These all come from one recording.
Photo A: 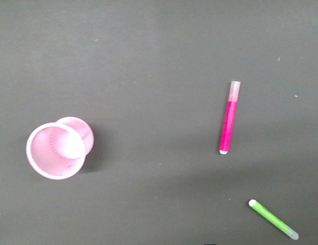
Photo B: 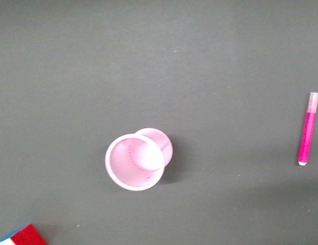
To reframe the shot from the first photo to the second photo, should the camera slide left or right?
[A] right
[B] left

B

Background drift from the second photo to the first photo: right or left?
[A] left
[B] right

A

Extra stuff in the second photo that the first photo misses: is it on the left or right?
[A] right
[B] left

B

